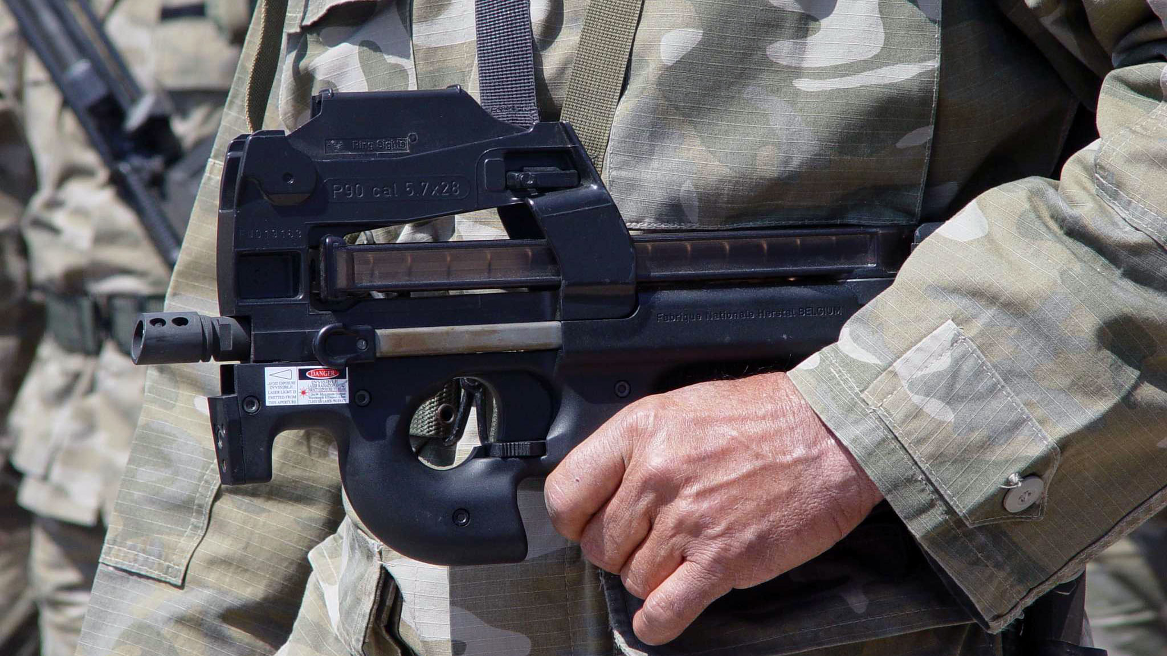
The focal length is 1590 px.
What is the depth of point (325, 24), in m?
0.806
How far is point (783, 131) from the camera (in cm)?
73.8
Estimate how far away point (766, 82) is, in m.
0.742
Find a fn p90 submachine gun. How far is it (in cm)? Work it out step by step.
Pixel: (506, 339)
Edge pixels: (139, 321), (886, 286)
Size in the image = √((886 - 139)² + (321 - 286)²) = 748 px
Physical size ≈ 33.4 cm
Distance = focal length · physical size / size in the image = 1590 · 33.4 / 748 = 71.0 cm
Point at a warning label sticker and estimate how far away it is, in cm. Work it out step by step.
Pixel: (306, 385)
Edge pixels: (264, 384), (348, 385)
Size in the image = √((348 - 264)² + (385 - 384)²) = 84 px
Physical size ≈ 3.7 cm
Distance = focal length · physical size / size in the image = 1590 · 3.7 / 84 = 70.0 cm
